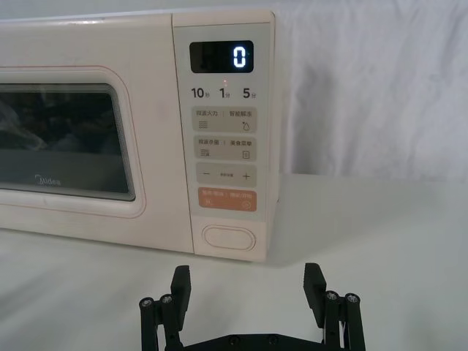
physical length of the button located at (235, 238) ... 2.3 inches
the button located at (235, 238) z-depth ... 12.0 inches
